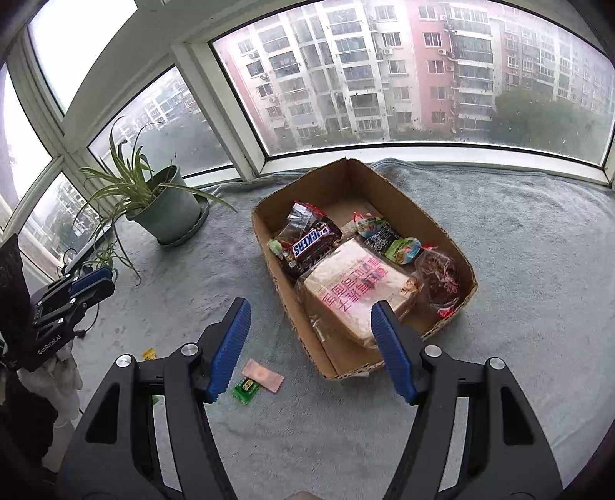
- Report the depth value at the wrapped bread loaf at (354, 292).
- The camera is 22 centimetres from the wrapped bread loaf at (354, 292).
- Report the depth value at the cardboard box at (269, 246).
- The camera is 29 centimetres from the cardboard box at (269, 246).
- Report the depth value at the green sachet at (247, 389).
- The camera is 23 centimetres from the green sachet at (247, 389).
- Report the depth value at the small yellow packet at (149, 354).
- The camera is 29 centimetres from the small yellow packet at (149, 354).
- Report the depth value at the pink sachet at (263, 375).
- The camera is 24 centimetres from the pink sachet at (263, 375).
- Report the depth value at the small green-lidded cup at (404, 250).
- The camera is 26 centimetres from the small green-lidded cup at (404, 250).
